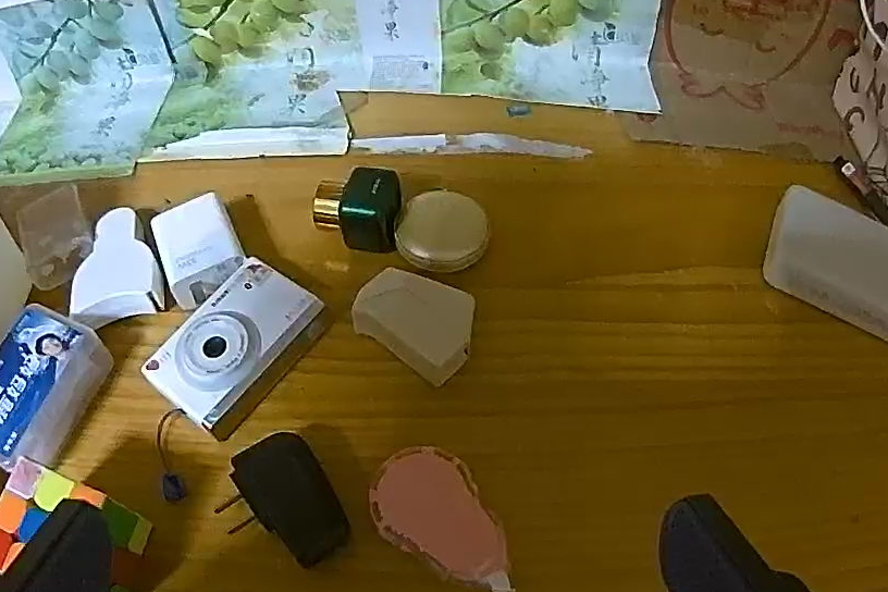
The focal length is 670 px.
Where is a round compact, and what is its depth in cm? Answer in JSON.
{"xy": [445, 232], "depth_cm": 36.4}
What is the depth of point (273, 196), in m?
0.411
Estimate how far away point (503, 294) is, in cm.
35.7
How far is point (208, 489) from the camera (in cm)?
31.1
